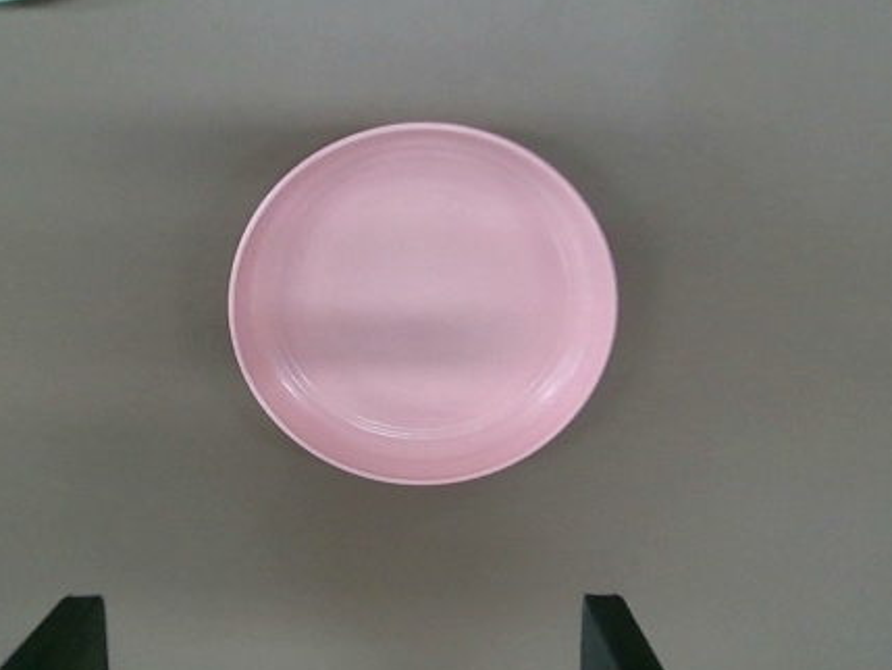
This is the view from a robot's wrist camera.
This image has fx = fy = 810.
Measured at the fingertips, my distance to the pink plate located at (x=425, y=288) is 11.0 inches.
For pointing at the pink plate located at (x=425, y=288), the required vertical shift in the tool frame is up.
